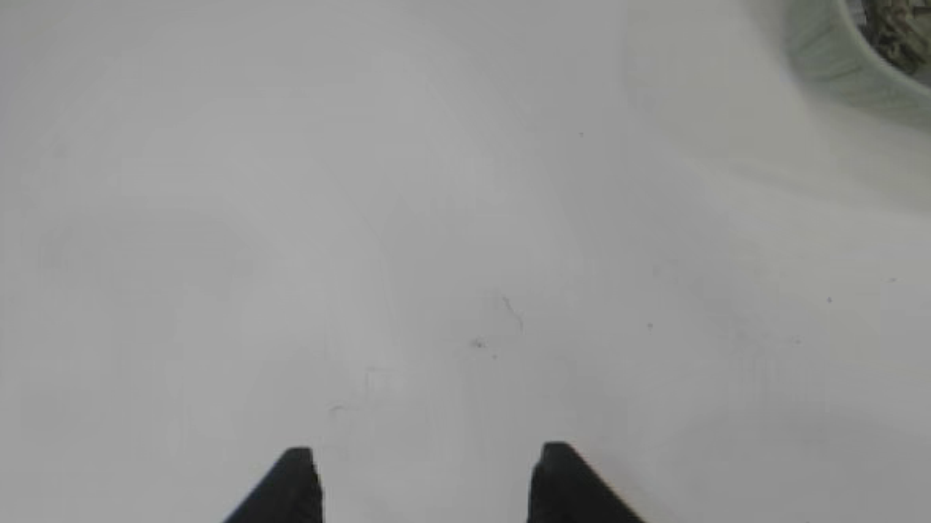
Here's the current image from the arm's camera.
### you're the gripper. is the basket at pixel (854,51) less than 3.1 in from your fingertips? (yes/no)
no

